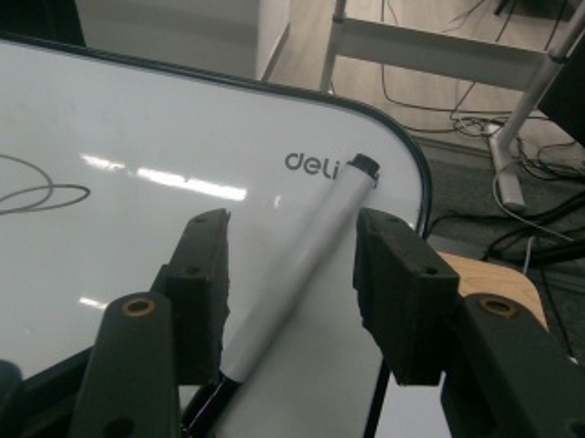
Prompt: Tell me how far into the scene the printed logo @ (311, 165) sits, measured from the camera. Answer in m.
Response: ~0.129 m.

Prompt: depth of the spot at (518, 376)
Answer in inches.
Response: ~2.3 in.

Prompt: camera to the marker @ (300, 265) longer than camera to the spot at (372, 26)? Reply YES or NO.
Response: NO.

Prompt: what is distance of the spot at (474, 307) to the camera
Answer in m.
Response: ~0.072 m.

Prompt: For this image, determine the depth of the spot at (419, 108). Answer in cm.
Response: ~188.2 cm.

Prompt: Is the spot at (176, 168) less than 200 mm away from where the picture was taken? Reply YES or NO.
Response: YES.

